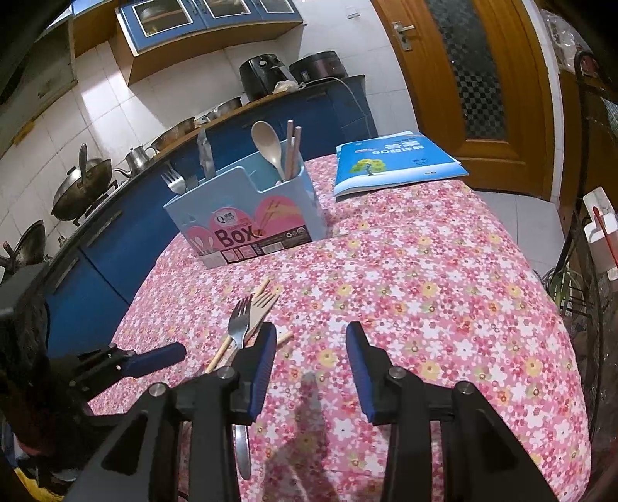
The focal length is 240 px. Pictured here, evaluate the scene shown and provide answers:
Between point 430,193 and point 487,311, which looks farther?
point 430,193

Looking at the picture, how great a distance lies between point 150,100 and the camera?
77.8 centimetres

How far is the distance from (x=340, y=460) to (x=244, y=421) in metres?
0.078

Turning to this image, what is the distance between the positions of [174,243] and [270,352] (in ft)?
1.523

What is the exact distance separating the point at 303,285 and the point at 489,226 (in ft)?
0.628

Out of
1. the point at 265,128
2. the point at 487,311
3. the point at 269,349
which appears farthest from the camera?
the point at 265,128

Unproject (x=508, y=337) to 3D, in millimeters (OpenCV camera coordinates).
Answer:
(128, 44, 108)

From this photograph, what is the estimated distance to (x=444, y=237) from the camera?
0.195 meters

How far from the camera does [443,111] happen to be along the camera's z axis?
90.4 centimetres

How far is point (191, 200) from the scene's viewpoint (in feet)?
0.826

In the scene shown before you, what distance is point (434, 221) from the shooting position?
0.698 ft

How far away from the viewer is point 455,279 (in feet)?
0.517

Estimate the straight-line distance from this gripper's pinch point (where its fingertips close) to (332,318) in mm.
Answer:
54

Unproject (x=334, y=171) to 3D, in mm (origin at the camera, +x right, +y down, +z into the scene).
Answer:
(46, -182, 419)

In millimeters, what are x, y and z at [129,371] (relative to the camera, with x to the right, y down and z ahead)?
(-138, 79, 131)

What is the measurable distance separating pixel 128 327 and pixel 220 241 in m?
0.233

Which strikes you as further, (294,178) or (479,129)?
(479,129)

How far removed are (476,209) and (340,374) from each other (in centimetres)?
21.4

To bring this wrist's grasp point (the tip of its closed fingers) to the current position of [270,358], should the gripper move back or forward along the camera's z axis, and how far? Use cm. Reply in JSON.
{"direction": "back", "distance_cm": 2.5}

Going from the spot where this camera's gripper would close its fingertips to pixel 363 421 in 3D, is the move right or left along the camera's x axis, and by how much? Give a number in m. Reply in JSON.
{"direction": "right", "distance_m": 0.030}

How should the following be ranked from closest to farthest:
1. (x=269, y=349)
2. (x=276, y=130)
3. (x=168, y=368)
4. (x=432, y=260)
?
(x=269, y=349), (x=432, y=260), (x=168, y=368), (x=276, y=130)

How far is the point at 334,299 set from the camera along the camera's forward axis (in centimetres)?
19.4

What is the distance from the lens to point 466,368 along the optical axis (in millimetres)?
111

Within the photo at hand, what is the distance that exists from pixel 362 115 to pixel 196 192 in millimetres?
1337

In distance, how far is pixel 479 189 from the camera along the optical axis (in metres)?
1.105

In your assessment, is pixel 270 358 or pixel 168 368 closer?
pixel 270 358

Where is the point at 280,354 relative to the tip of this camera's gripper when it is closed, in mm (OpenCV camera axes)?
(-24, 30, 46)
